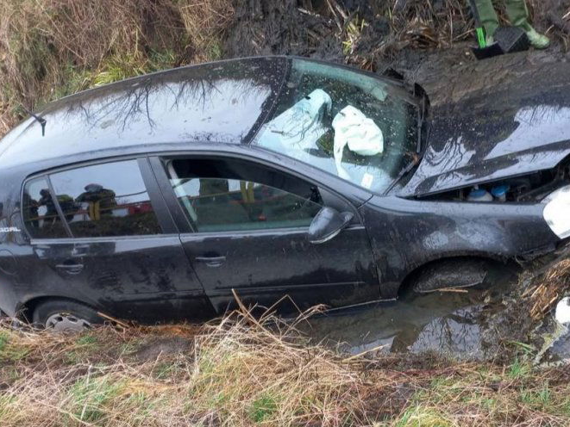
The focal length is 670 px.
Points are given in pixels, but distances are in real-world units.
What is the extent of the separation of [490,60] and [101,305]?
3423 millimetres

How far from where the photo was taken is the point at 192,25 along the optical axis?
7.32 m

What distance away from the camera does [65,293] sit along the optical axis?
15.1 ft

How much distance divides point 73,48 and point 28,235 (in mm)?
3963

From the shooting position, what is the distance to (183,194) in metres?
4.10

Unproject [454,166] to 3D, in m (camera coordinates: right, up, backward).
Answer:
(0.97, 0.27, -3.83)

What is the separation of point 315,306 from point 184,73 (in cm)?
192

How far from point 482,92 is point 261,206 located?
5.53ft

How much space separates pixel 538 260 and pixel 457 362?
0.79 metres

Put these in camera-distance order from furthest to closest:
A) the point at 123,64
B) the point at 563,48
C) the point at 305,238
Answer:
the point at 123,64, the point at 563,48, the point at 305,238

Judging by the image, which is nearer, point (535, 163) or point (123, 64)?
point (535, 163)

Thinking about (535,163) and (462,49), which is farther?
(462,49)

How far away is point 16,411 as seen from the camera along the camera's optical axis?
359cm

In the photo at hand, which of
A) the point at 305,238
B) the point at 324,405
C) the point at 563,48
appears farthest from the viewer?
the point at 563,48

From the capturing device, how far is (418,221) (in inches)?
150

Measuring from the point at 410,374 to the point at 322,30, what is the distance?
13.9 feet

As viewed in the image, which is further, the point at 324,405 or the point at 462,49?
the point at 462,49

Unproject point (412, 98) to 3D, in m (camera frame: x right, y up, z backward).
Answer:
(0.89, 0.80, -4.68)

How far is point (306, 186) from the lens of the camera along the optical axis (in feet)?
12.8

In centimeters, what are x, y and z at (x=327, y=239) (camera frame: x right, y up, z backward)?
(24, -15, -378)

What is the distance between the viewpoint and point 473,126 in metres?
4.04

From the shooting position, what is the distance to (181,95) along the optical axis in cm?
446

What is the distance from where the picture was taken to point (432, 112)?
4358mm
